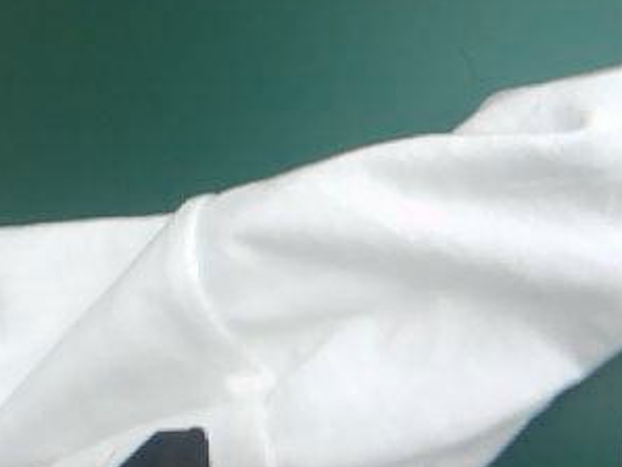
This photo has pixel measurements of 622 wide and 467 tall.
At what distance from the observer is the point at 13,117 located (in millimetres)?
295

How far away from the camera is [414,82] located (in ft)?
0.904

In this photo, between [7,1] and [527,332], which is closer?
[527,332]

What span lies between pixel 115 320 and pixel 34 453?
0.040 metres

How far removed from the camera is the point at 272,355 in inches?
10.07

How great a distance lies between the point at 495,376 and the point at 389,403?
0.026m

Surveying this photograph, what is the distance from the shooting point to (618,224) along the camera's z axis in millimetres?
236

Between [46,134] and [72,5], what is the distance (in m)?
0.038

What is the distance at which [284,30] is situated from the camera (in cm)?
28.5

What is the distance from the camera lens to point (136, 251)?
27.6 cm

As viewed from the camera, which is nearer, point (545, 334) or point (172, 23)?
point (545, 334)

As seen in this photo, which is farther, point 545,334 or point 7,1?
point 7,1

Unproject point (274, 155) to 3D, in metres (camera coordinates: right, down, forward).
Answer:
(-0.010, -0.021, 0.279)

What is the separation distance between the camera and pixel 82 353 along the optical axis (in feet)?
0.861

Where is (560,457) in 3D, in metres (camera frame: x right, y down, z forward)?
(0.062, 0.056, 0.254)

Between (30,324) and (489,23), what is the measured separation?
0.145 metres

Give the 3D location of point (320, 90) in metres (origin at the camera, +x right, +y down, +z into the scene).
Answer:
(0.003, -0.039, 0.280)

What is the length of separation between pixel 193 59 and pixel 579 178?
0.114 m

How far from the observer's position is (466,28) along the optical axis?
275 millimetres

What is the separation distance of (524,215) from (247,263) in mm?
68

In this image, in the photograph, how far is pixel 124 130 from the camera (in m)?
0.289
